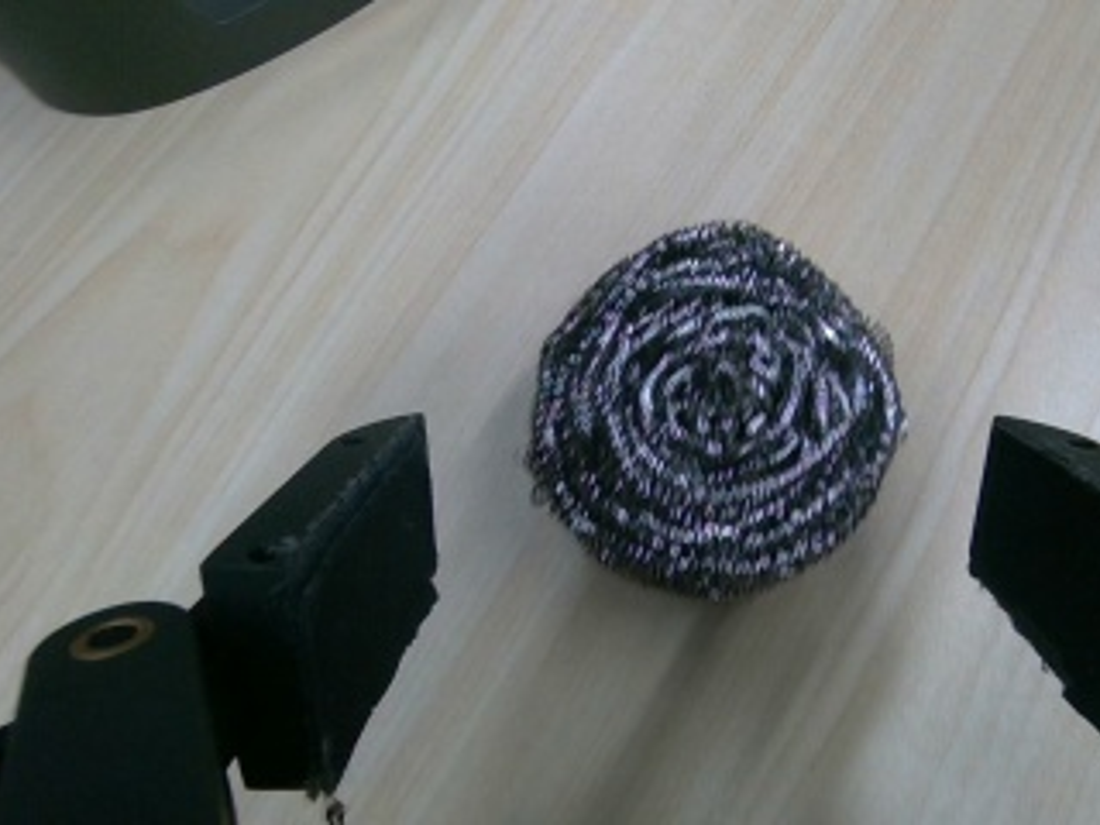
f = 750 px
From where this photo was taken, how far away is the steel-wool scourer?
about 10.8 cm

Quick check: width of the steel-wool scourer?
about 5.6 cm

